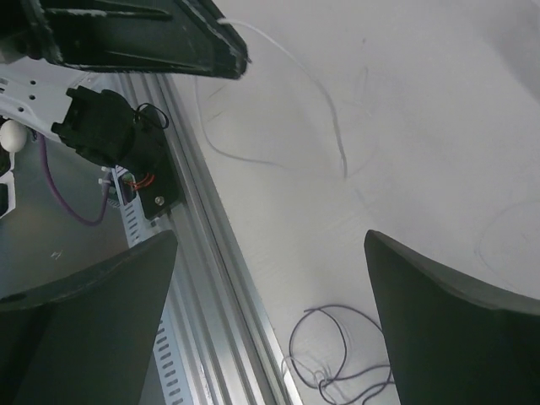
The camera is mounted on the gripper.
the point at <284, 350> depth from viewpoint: 362mm.
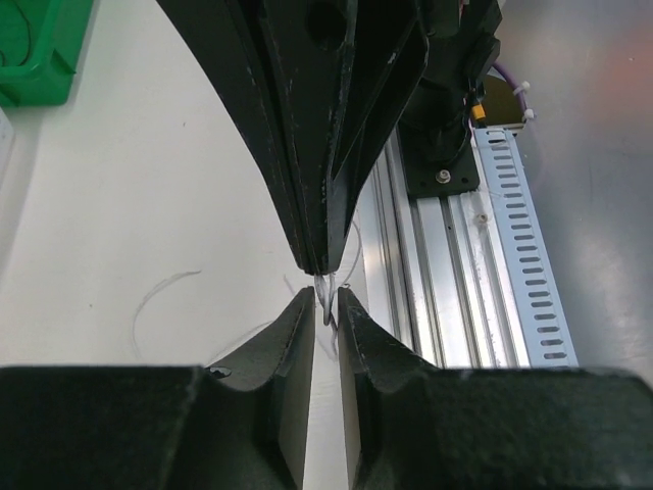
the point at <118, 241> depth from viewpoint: 392mm.
